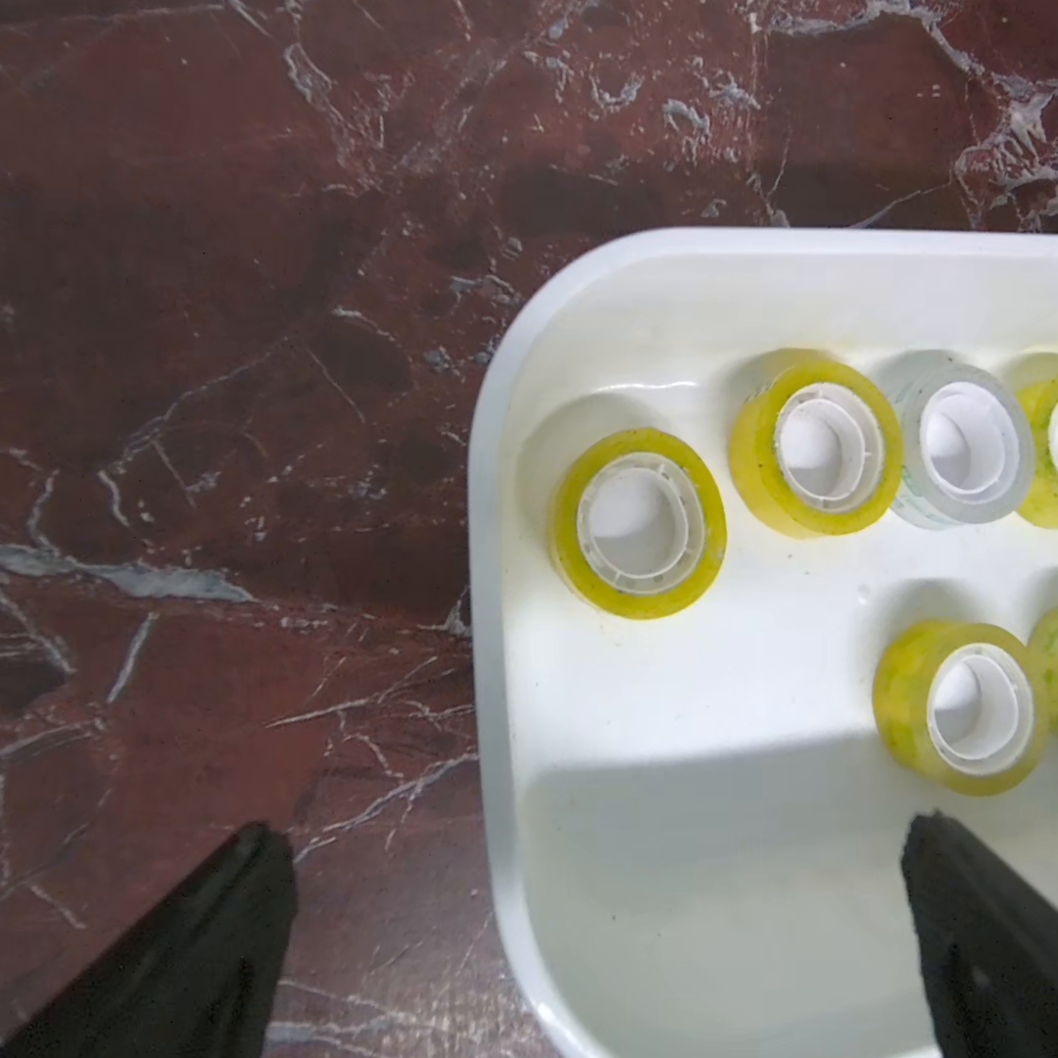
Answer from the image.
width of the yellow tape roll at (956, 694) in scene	5 cm
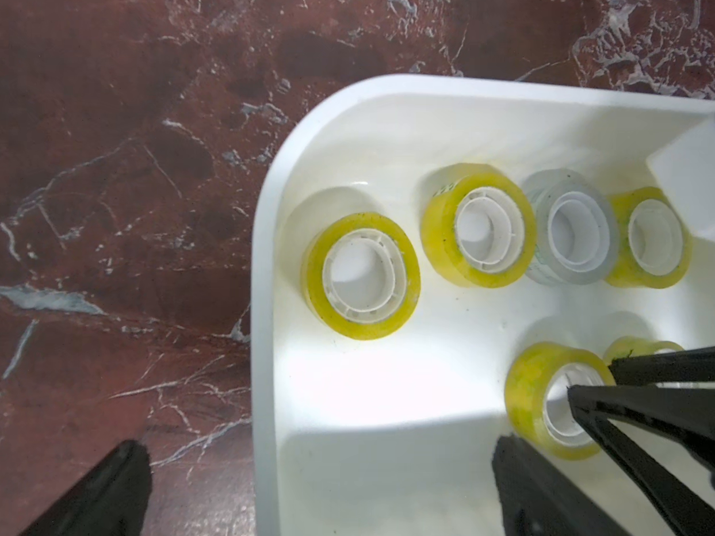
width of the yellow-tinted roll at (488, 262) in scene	5 cm
